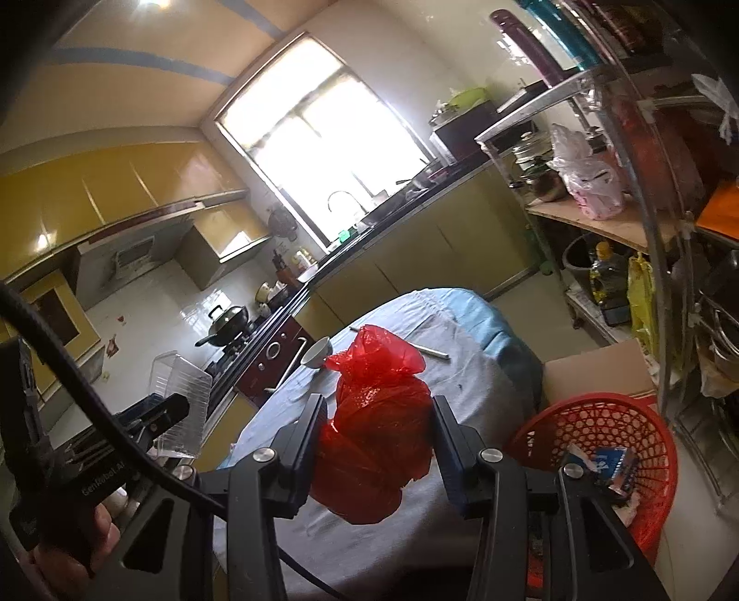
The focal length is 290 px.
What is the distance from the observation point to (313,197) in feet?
6.983

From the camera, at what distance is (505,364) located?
14.49 inches

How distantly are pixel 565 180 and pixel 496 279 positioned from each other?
115.6 centimetres

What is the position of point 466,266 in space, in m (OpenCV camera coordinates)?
(0.548, -0.348, 1.577)

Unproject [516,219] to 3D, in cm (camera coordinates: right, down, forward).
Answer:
(81.7, -60.9, 139.4)

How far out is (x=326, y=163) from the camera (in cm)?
197.1

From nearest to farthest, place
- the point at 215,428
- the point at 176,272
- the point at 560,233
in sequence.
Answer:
the point at 215,428 → the point at 560,233 → the point at 176,272

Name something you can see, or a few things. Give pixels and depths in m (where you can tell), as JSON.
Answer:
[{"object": "red mesh basket", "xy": [596, 421]}, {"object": "crumpled red plastic bag", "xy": [379, 416], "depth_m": 0.098}, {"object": "cardboard box", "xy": [596, 370], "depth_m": 0.403}]

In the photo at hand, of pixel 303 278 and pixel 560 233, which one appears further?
pixel 303 278

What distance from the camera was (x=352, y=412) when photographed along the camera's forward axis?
9.8 centimetres

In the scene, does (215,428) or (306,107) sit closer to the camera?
(215,428)

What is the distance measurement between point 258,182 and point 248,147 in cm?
37.1

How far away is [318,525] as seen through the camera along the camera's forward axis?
33.9 cm

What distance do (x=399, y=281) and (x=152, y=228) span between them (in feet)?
4.686

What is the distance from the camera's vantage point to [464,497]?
6.3cm

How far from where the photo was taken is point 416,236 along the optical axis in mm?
1545

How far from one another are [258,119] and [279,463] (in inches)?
103.83

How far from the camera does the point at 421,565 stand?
0.231 m
